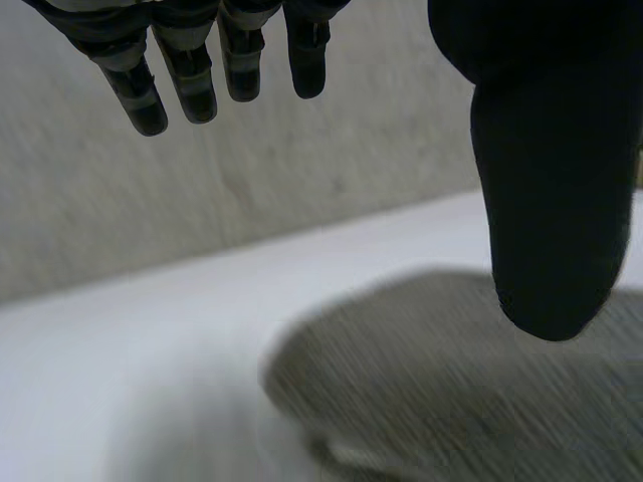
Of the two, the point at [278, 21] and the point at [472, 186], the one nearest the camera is the point at [278, 21].
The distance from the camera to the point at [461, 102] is 74.7 centimeters.
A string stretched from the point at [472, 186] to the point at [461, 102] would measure 17.1 centimeters.
